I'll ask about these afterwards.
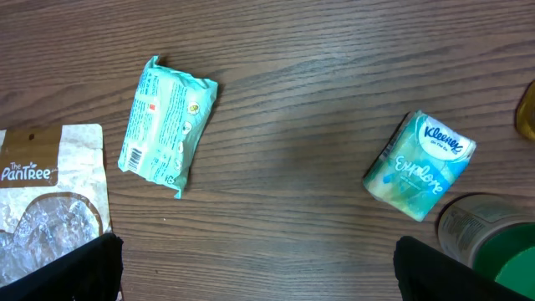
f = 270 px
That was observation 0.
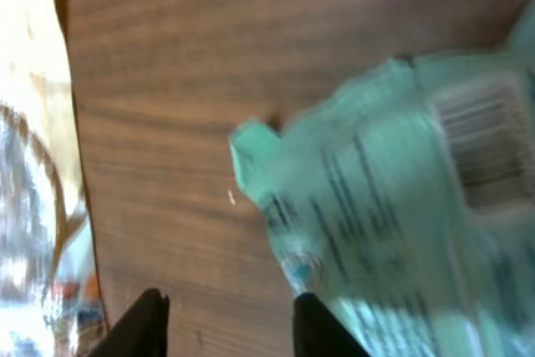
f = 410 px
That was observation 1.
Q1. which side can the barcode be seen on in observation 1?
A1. Right

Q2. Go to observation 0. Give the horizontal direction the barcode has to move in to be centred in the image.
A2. Right

